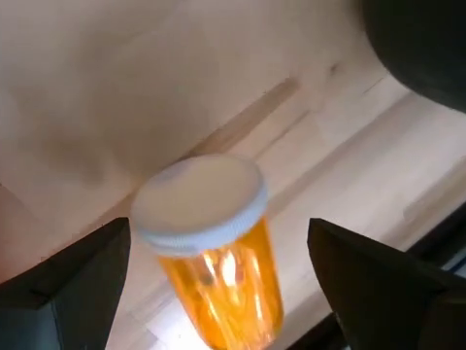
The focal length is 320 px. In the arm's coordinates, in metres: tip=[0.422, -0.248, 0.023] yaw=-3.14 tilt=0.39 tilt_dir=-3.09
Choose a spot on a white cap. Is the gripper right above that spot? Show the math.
White cap: pixel (200, 203)
Spot straight below the gripper: (225, 228)
Error right in the picture ≈ -0.012 m
Error up in the picture ≈ 0.014 m
Picture right, in the arm's axes = (cos(yaw), sin(yaw)) = (cos(-3.14), sin(-3.14)) = (-1.000, -0.002)
Picture up, in the arm's axes = (-sin(yaw), cos(yaw)) = (0.002, -1.000)
Move = error right × picture right + error up × picture up = -0.012 × (-1.000, -0.002) + 0.014 × (0.002, -1.000) = (0.012, -0.014) m
New position = tip + move = (0.422, -0.248) + (0.012, -0.014) = (0.434, -0.262) m
Length of the move = √(0.012² + (-0.014)²) = 0.018 m
Lined up (within 0.02 m)? 0.018 < 0.02, so yes
